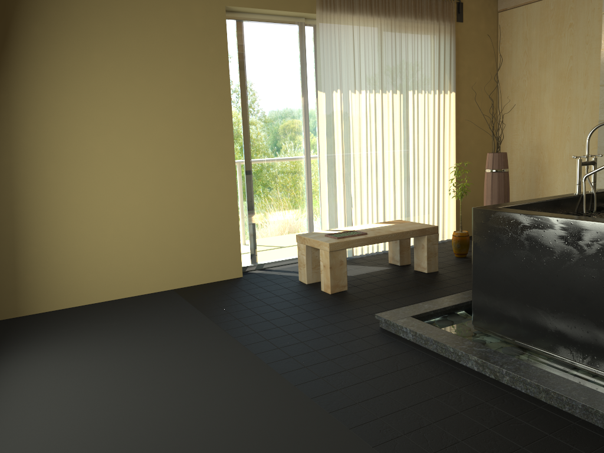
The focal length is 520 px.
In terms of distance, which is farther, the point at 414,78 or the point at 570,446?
the point at 414,78

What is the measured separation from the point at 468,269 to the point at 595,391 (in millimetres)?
2416

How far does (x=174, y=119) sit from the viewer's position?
13.9ft

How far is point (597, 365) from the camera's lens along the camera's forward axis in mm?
2450

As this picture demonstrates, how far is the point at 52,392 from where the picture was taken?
2.59 m

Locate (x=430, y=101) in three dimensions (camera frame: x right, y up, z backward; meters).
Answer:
(1.34, 1.23, -5.48)

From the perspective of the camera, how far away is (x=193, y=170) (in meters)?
4.35

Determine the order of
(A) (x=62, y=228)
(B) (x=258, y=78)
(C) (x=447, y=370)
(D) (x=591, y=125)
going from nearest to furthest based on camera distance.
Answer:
(C) (x=447, y=370), (A) (x=62, y=228), (B) (x=258, y=78), (D) (x=591, y=125)

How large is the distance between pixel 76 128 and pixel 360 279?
2525mm

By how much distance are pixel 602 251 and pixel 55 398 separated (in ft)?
8.72

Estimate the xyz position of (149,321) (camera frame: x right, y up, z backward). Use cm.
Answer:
(-104, -71, -358)

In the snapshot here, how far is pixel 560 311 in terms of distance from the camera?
8.48ft

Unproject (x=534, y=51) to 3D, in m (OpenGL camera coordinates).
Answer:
(2.47, 1.77, -5.56)

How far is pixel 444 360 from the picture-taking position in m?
2.74

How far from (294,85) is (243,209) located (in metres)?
1.26

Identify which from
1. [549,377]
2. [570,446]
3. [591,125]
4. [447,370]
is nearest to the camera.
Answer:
[570,446]

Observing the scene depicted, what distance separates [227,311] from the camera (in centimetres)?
371

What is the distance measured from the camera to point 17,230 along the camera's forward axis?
3.76m

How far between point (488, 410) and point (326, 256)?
1944 millimetres

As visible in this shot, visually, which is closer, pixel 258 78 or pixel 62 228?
pixel 62 228

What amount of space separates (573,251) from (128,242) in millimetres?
3141

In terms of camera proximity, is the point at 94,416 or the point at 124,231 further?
the point at 124,231

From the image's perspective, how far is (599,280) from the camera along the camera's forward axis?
239 cm
